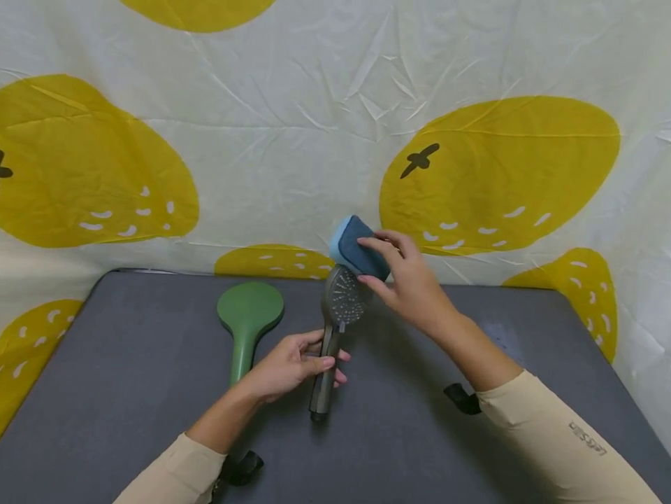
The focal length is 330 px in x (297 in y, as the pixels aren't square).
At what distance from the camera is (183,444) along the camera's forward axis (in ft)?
1.18

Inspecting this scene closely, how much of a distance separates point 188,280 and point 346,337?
1.207 ft

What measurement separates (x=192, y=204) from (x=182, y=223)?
65 millimetres

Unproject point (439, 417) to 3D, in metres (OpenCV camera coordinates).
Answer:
(0.164, 0.292, 0.541)

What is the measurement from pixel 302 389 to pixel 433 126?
47.0cm

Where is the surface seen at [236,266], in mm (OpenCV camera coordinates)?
(-208, 33, 672)

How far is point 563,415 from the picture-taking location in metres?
0.35

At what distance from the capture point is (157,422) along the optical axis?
49.4cm

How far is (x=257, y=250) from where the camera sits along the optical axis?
0.63 metres

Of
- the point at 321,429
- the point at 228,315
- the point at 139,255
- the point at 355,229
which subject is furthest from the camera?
the point at 139,255

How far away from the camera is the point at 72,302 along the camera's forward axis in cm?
59.4

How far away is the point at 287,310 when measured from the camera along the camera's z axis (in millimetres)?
923

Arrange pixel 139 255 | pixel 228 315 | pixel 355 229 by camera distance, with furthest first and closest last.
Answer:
pixel 139 255
pixel 228 315
pixel 355 229

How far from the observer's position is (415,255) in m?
0.44

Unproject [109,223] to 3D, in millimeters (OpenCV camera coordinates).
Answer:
(-419, -59, 570)

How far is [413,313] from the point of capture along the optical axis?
407mm

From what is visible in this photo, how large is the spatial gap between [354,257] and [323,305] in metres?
0.09

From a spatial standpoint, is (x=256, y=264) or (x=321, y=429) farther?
(x=256, y=264)

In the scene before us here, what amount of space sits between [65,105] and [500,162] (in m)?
0.60

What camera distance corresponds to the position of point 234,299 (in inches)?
24.48

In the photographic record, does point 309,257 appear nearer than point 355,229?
No

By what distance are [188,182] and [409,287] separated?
368 mm

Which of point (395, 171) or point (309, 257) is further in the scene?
point (309, 257)
